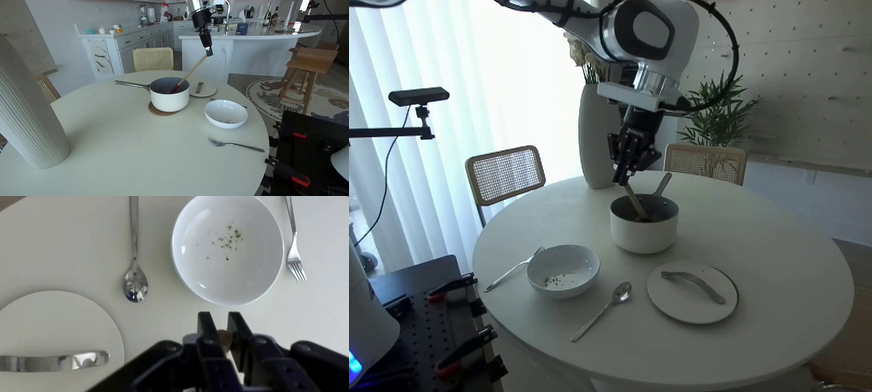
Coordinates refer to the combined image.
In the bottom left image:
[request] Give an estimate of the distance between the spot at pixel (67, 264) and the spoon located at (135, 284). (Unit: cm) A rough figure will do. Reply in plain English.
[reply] I get 11 cm.
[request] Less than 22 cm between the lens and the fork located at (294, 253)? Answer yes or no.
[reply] no
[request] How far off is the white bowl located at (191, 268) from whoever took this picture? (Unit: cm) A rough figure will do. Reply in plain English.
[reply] Approximately 43 cm.
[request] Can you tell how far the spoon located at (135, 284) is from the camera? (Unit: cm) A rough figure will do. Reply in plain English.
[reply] 40 cm or so.
